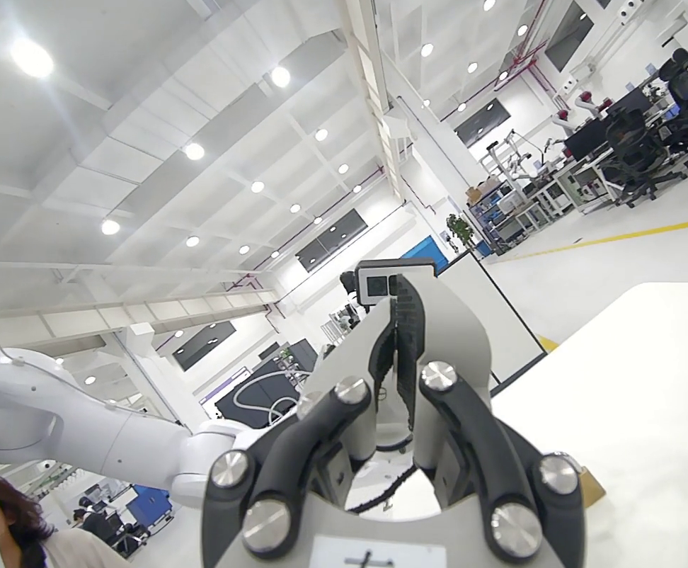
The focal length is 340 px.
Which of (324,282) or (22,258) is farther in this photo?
(324,282)

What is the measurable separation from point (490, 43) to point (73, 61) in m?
5.81

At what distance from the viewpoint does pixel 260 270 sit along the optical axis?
7.03 m

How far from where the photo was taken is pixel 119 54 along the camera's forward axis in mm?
2915

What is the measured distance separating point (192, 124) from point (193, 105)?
21.3 cm

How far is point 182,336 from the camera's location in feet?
21.16

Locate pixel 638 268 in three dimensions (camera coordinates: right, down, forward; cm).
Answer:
(220.8, -13.1, 225.3)

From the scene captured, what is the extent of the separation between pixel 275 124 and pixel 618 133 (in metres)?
4.31

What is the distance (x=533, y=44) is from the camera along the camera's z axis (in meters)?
5.81

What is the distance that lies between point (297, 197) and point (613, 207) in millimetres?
4948

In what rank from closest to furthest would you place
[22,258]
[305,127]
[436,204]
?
[22,258], [305,127], [436,204]

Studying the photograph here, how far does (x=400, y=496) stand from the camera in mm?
564

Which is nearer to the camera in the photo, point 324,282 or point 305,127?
point 305,127

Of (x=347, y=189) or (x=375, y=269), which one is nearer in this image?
(x=375, y=269)

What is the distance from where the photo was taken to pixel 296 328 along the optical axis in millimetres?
6445

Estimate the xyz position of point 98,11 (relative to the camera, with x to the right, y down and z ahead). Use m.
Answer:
(-1.873, -2.065, 2.578)

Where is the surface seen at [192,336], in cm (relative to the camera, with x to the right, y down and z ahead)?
(-277.1, 94.7, 648.9)

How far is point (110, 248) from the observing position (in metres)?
4.59

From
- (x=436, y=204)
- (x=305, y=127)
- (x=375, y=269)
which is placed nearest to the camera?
(x=375, y=269)

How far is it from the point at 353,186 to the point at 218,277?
123.85 inches

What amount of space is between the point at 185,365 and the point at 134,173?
3924 mm

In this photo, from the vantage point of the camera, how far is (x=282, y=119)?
4595 mm

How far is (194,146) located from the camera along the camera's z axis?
13.386ft
